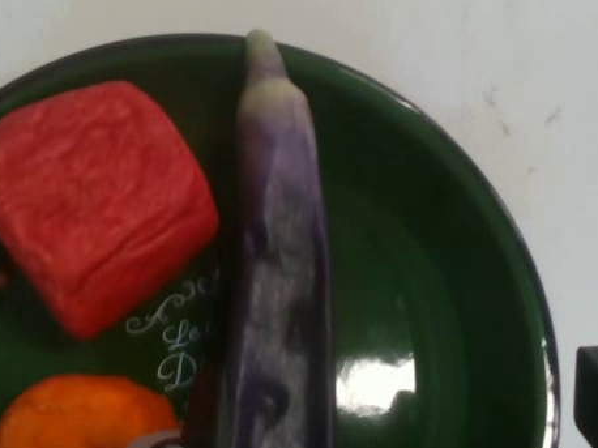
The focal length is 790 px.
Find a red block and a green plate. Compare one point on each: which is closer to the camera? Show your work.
Red block: pixel (85, 179), depth: about 21.9 cm
Green plate: pixel (448, 395), depth: about 26.4 cm
Comparison: 21.9 < 26.4
Closer: red block
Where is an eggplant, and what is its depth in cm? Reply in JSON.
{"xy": [276, 408], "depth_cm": 23.1}
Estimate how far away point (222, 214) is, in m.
0.27
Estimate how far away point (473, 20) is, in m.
0.30
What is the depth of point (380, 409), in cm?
26.6
